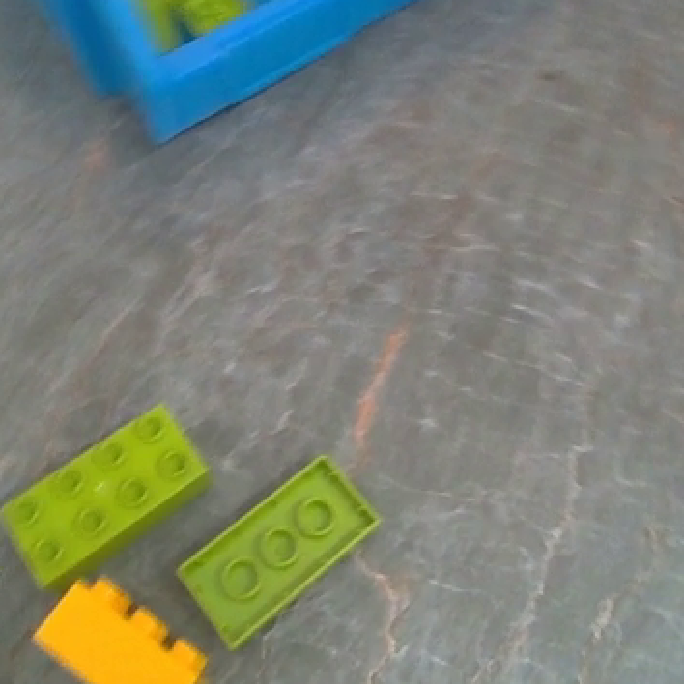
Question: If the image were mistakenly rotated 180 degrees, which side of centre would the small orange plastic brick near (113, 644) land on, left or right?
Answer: Right.

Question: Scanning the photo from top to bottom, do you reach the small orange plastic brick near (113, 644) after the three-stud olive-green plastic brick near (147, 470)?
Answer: Yes.

